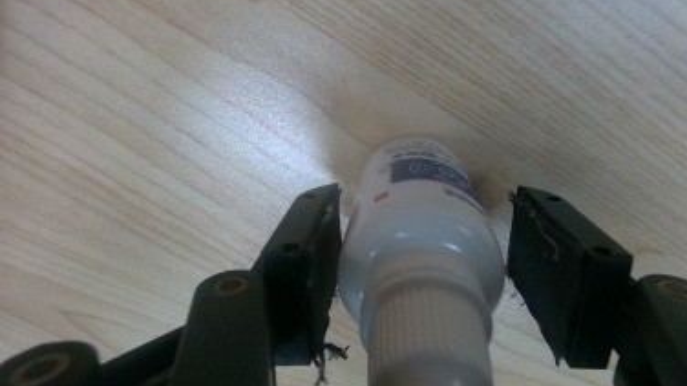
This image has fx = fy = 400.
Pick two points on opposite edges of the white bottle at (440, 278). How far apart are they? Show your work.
Real size ≈ 2.9 cm
Opposite edges: (338, 278), (503, 278)
Size in pixels = 503 - 338 = 165 px
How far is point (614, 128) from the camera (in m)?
0.109
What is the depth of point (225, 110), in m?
0.111
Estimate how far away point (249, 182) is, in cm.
11.9
